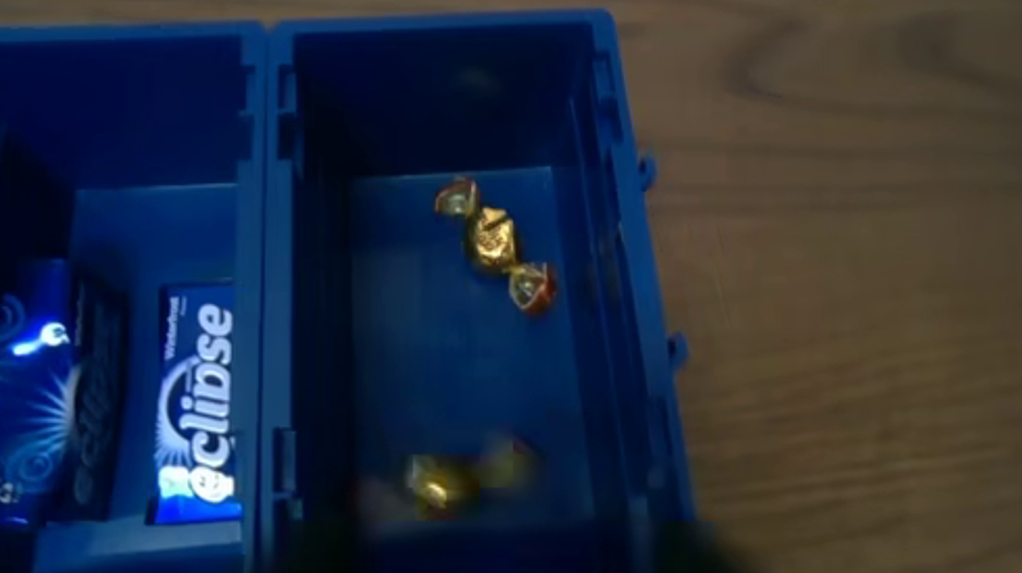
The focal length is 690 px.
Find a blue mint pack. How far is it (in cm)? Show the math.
Pixel: (195, 434)
Edges: (188, 287), (197, 522)
Apparent size = √((197 - 188)² + (522 - 287)²) = 235 px
True size ≈ 7.3 cm
Depth = focal length · true size / apparent size = 690 · 7.3 / 235 = 21.4 cm
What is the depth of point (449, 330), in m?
0.246
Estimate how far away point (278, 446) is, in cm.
15.4
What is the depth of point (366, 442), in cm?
23.1
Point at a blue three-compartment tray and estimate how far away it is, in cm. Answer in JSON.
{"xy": [213, 151], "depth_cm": 23.6}
